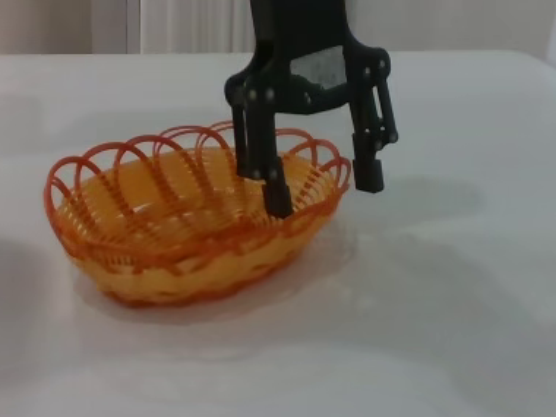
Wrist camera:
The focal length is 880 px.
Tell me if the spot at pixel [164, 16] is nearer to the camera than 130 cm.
no
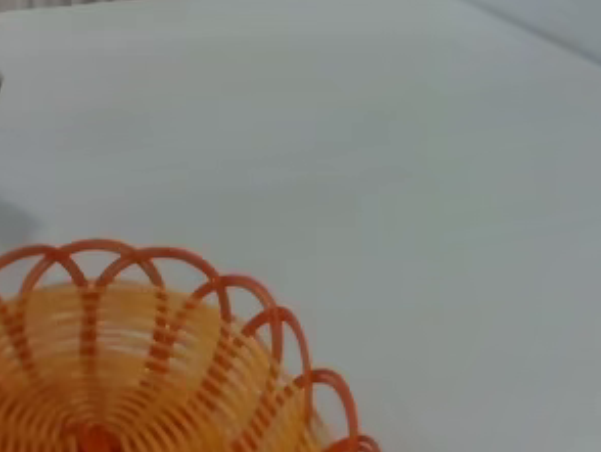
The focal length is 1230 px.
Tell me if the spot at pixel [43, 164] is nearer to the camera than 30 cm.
no
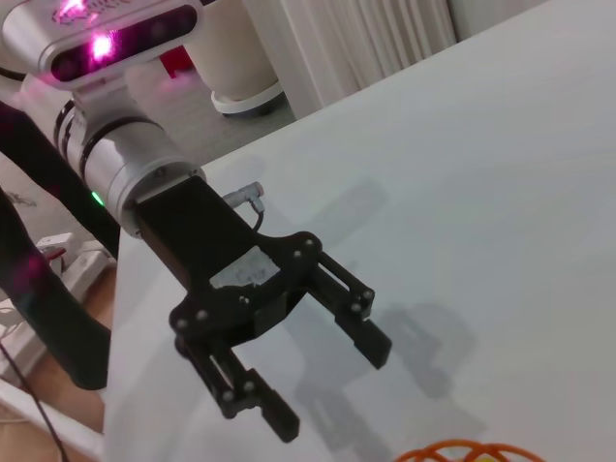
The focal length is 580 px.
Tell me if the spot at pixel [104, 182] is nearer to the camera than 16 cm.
no
